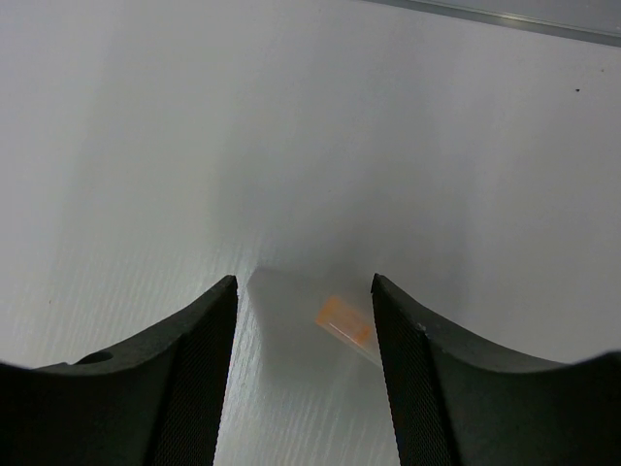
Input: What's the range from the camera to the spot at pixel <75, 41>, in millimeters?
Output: about 185 mm
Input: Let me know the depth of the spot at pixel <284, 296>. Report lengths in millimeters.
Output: about 161 mm
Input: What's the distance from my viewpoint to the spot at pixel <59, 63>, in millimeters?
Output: about 185 mm
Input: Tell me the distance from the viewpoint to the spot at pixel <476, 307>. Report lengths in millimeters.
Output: about 149 mm
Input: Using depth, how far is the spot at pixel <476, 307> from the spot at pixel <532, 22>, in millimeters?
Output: about 119 mm
